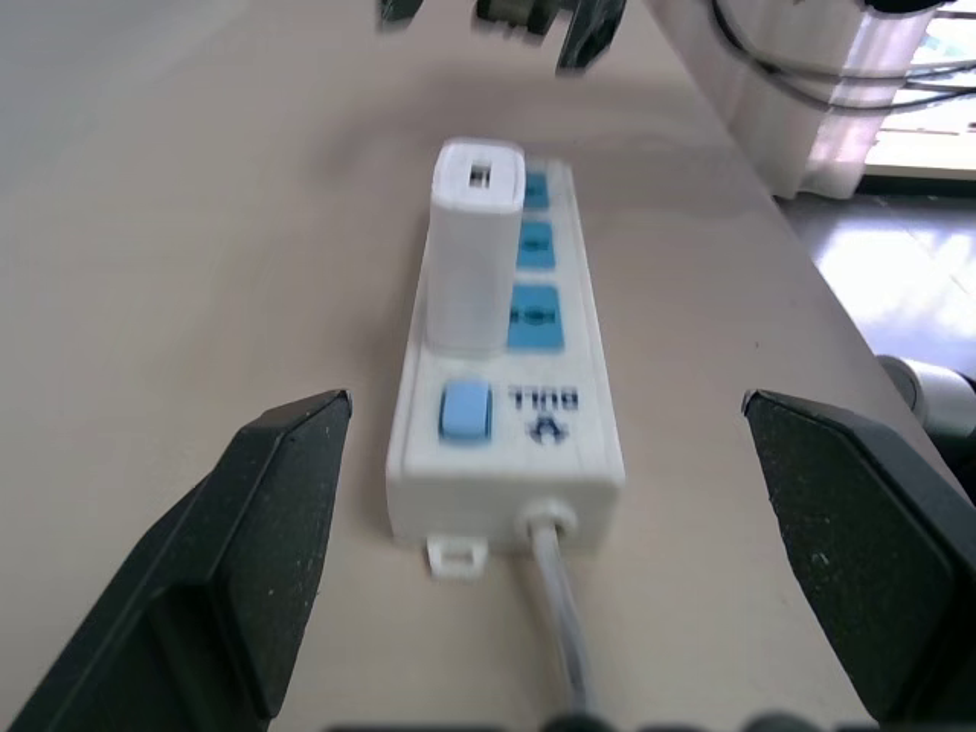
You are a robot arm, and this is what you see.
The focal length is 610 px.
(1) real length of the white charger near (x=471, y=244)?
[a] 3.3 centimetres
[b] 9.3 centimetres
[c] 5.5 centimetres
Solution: c
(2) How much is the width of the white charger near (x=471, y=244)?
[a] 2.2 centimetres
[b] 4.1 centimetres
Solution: a
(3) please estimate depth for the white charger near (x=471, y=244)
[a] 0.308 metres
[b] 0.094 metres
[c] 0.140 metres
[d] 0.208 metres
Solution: c
